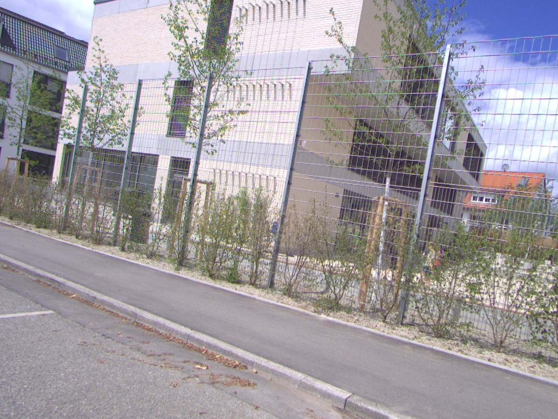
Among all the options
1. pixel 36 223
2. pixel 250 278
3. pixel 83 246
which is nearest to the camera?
pixel 250 278

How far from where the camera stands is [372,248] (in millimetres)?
5855

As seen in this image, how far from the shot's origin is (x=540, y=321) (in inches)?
179

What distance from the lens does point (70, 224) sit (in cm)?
1128

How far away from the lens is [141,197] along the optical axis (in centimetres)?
942

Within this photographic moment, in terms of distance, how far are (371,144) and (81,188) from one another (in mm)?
8180

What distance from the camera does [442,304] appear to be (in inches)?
208

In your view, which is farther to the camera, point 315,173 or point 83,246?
point 315,173

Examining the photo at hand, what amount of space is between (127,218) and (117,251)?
90 centimetres

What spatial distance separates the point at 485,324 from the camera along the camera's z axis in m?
5.92

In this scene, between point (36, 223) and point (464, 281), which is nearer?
point (464, 281)

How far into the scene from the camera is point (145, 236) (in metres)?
9.44

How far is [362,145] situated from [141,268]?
5.02 m

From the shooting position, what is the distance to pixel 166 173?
19397mm

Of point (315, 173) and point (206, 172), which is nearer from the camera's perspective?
point (315, 173)

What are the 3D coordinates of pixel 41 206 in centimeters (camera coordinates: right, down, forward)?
(-657, -6, 1151)

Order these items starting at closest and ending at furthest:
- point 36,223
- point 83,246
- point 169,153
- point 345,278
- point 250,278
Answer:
1. point 345,278
2. point 250,278
3. point 83,246
4. point 36,223
5. point 169,153

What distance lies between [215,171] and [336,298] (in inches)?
449

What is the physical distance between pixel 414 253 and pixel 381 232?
555mm

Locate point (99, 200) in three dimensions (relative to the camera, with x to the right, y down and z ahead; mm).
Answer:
(-4528, -210, 10353)

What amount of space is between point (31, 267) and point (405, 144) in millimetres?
6836

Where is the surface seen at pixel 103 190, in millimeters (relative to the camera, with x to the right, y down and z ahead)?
(-4386, -441, 10256)

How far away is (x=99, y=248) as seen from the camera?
979 centimetres
